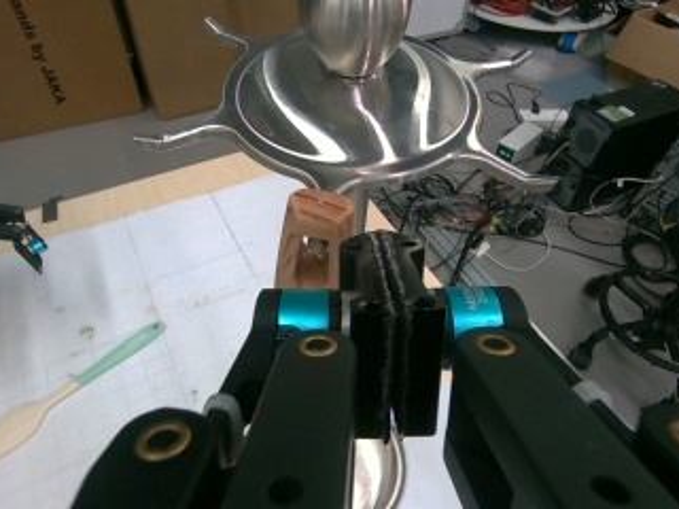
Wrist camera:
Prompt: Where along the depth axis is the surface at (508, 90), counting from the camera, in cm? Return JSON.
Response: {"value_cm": 213.9}

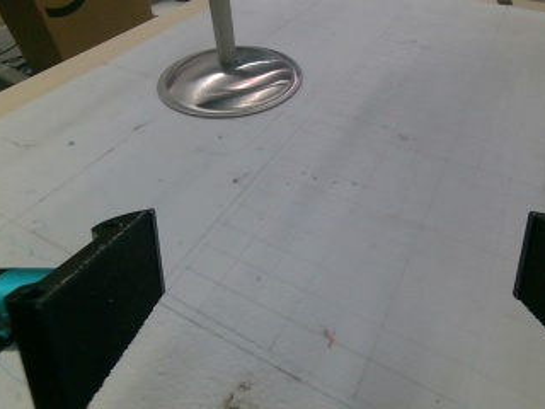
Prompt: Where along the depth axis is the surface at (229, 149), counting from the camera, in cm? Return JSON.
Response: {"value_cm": 31.0}

